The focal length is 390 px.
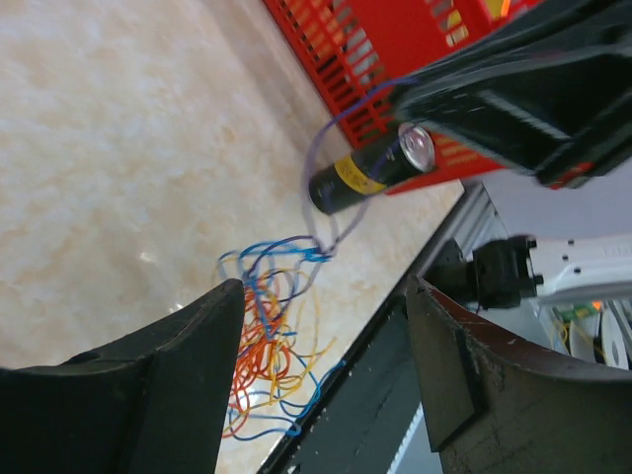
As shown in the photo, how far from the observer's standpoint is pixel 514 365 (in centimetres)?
6.6

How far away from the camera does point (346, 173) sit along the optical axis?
1.364 ft

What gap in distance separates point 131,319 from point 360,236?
0.301 metres

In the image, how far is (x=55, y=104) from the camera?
30.9cm

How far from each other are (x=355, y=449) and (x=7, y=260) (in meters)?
0.369

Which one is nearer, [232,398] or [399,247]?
[232,398]

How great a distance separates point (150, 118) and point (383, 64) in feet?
0.863

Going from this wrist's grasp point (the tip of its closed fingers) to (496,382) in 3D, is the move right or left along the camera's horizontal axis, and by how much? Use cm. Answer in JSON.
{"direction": "right", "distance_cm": 3.1}

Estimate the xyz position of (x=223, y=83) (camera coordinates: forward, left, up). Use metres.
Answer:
(0.427, 0.108, 0.172)

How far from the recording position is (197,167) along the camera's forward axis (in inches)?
15.00

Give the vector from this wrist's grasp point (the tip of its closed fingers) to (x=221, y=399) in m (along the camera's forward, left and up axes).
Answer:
(-0.032, 0.031, -0.030)

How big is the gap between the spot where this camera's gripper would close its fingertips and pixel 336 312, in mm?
316

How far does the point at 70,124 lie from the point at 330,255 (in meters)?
0.292

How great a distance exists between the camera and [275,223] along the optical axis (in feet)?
1.405

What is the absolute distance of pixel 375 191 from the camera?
0.410 m

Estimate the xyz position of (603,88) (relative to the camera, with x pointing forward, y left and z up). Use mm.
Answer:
(156, -116, 61)

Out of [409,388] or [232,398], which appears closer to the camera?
[232,398]

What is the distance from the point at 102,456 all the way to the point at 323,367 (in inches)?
14.97

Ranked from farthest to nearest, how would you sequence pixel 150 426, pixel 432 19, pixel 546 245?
pixel 546 245
pixel 432 19
pixel 150 426

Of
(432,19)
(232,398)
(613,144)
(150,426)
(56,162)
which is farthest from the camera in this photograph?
(432,19)

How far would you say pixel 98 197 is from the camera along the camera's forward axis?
314mm

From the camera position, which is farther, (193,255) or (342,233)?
(342,233)

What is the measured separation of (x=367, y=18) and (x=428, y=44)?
7.7 cm

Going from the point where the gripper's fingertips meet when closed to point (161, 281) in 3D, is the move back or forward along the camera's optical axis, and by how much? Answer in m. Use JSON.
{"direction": "forward", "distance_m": 0.182}

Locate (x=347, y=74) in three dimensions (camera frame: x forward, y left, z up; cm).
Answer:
(48.0, -3.2, 20.4)

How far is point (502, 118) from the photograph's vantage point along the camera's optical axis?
0.172 metres

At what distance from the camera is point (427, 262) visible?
23.28 inches
